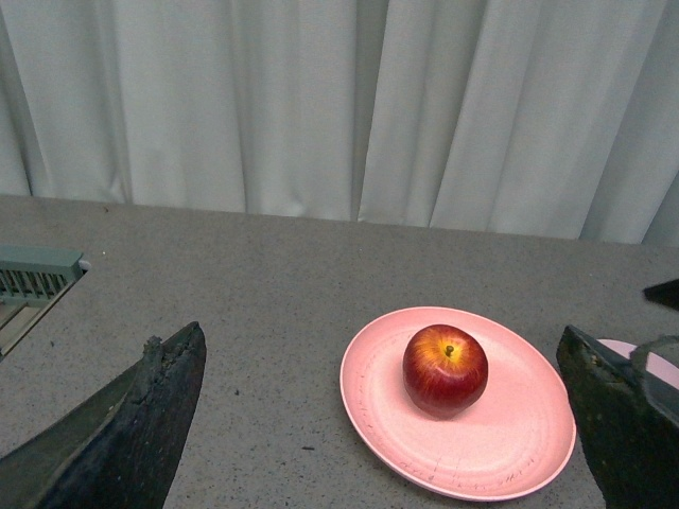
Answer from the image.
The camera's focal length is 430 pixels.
How wide is the apple at (446, 369) from the gripper's point of view?
Answer:
roughly 81 mm
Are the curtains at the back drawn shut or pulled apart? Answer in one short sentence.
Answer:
The curtains are drawn shut.
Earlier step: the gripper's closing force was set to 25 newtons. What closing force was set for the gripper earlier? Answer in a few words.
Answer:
25 newtons
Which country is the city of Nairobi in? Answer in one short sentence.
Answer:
Nairobi is in Kenya.
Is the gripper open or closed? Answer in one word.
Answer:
Open
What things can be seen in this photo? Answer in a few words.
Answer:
Apple, pink plates, green rack, curtains, gripper fingers
